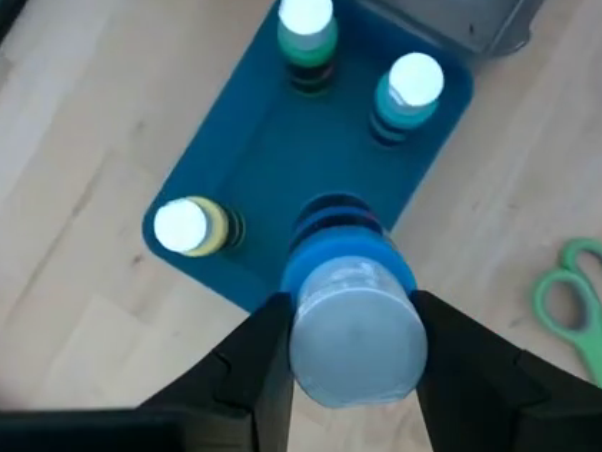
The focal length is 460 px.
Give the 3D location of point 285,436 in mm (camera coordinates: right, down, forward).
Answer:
(-3, 40, 87)

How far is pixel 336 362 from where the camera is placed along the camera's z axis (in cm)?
8.6

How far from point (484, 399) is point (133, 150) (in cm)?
31.7

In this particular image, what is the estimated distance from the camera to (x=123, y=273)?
33.5cm

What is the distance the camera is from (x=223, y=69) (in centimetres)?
33.3

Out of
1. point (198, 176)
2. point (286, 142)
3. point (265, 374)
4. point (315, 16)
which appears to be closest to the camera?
point (265, 374)

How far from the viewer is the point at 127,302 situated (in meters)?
0.335

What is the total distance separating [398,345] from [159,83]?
0.999 ft

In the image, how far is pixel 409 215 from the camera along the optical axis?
1.066 ft

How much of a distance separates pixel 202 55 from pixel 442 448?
0.314 metres

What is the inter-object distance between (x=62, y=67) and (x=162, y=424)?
37.0 cm

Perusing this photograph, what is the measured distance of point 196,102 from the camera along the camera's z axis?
0.334 meters

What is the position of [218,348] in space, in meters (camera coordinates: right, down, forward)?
(-0.014, 0.020, 0.076)

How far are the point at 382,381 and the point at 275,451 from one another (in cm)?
2.3

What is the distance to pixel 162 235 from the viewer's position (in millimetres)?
233

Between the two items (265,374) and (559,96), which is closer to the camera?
(265,374)

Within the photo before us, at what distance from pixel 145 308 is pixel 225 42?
0.657 ft

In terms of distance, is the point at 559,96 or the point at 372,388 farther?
the point at 559,96

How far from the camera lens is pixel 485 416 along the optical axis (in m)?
0.067

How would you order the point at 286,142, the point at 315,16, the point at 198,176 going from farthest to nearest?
the point at 286,142
the point at 198,176
the point at 315,16

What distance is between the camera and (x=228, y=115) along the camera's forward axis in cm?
29.2

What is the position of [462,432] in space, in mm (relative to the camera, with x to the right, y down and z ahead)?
(26, 34, 75)
